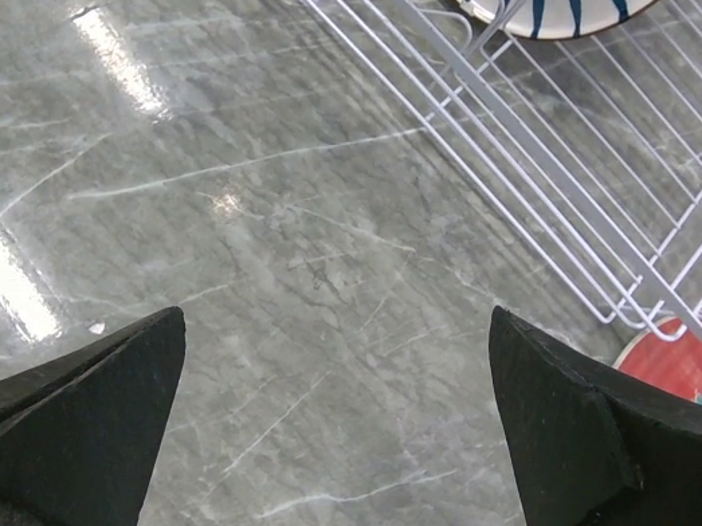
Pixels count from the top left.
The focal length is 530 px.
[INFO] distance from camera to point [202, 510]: 31.4 centimeters.
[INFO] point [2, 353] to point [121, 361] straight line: 24.7 centimeters.
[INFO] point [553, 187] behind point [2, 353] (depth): 9.8 centimeters.
